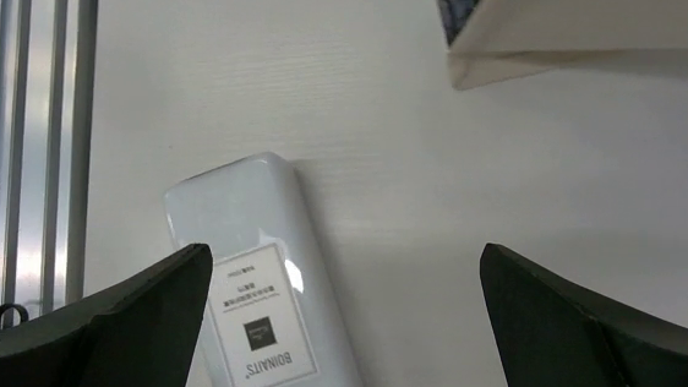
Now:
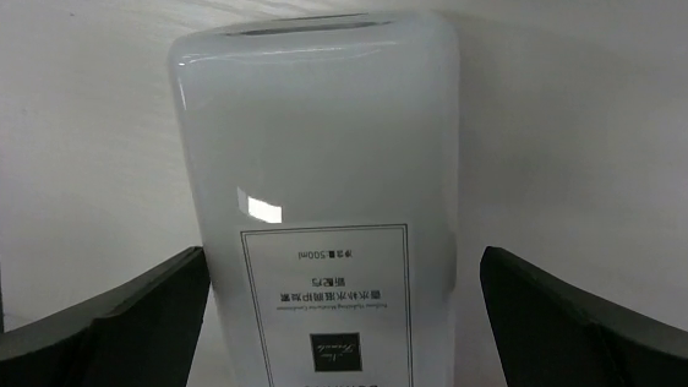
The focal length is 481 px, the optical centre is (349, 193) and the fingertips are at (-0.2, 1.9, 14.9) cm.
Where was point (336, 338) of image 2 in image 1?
[257, 323]
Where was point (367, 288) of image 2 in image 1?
[266, 285]
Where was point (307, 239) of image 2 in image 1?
[231, 265]
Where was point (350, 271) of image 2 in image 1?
[255, 277]
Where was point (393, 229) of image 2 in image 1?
[269, 247]
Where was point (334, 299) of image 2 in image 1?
[251, 297]
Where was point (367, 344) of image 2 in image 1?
[275, 323]
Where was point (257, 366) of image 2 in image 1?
[219, 358]
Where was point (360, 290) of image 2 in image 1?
[263, 288]
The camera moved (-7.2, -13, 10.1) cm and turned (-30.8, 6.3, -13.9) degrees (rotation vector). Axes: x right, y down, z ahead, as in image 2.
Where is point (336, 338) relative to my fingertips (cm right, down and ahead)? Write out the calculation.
Match in image 1: (257, 323)
Lens distortion: small
Corrected for the turn = (257, 323) rotated by (30.8, -6.3, 13.9) degrees = (201, 26)
Parallax in y = 26 - 338 = -312 px
Pixels from centre = 26 - 193 = -167 px
Depth = (focal length * move down - pixels from centre * move ahead) / parallax = (481 * (-13) - (-167) * 10.1) / (-312) = (-6253 - (-1686.7)) / (-312) = -4566.3 / (-312) = 14.6 cm
Right of the camera = (x - centre x) * depth / focal length = (336 - 349) * 14.6 / 481 = -0.4 cm
Down from the camera = (y - centre y) * depth / focal length = (338 - 193) * 14.6 / 481 = 4.4 cm
From the fingertips = (right, down, depth) - fingertips = (-0.4, 4.4, 14.6) - (-0.2, 1.9, 14.9) = (-0.2, 2.5, -0.3) cm
Between the fingers? maybe
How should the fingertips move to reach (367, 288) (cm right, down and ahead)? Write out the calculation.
Match in image 1: (266, 285)
Lens distortion: small
Corrected for the turn = (266, 285) rotated by (30.8, -6.3, 13.9) degrees = (215, -13)
Parallax in y = -13 - 288 = -301 px
Pixels from centre = -13 - 193 = -206 px
Depth = (focal length * move down - pixels from centre * move ahead) / parallax = (481 * (-13) - (-206) * 10.1) / (-301) = (-6253 - (-2080.6)) / (-301) = -4172.4 / (-301) = 13.9 cm
Right of the camera = (x - centre x) * depth / focal length = (367 - 349) * 13.9 / 481 = 0.5 cm
Down from the camera = (y - centre y) * depth / focal length = (288 - 193) * 13.9 / 481 = 2.7 cm
From the fingertips = (right, down, depth) - fingertips = (0.5, 2.7, 13.9) - (-0.2, 1.9, 14.9) = (0.7, 0.8, -1.0) cm
Between the fingers? yes
